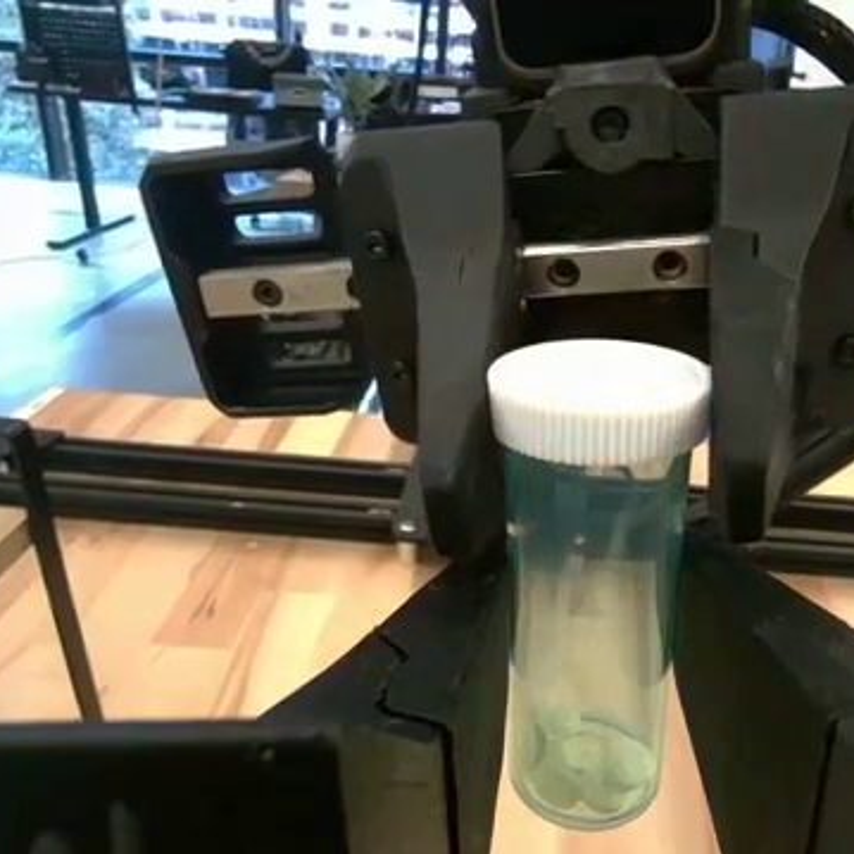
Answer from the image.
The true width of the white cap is 1.0 inches.
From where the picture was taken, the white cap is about 3.3 inches away.
